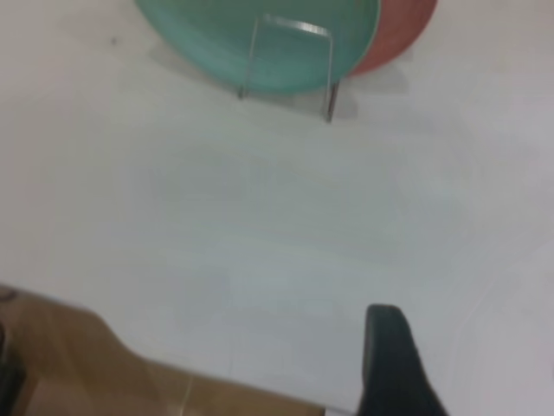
[INFO] the surface at x=368, y=29 → the surface at x=89, y=66 length (inches): 10.0
[INFO] depth at the surface at x=89, y=66 (inches): 19.2
[INFO] relative depth the surface at x=377, y=113 wrt the surface at x=311, y=285 (inches): 2.6
[INFO] depth at the surface at x=48, y=238 (inches): 16.7
[INFO] range to the surface at x=76, y=210 (inches): 17.1
